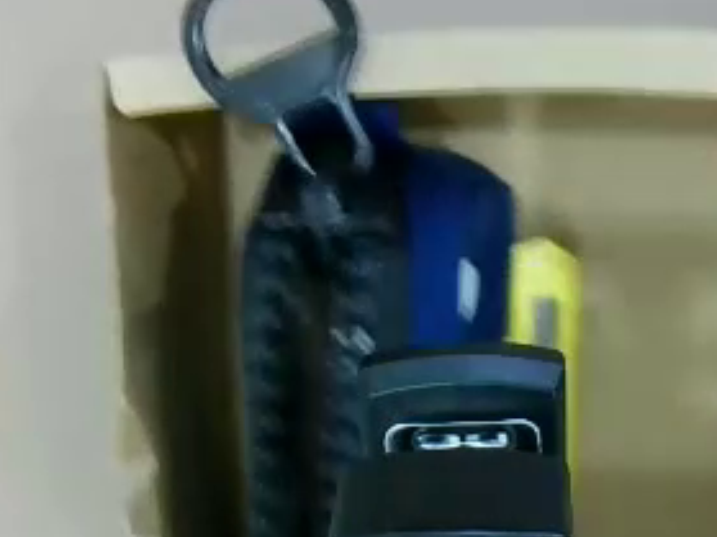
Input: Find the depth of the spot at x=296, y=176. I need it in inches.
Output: about 8.7 in
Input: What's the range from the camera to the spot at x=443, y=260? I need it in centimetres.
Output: about 22.0 cm
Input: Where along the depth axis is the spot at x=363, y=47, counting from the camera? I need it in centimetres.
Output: about 21.6 cm
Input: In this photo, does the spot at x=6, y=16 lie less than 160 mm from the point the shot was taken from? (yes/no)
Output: no
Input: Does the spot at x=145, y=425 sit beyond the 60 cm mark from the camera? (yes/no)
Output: no
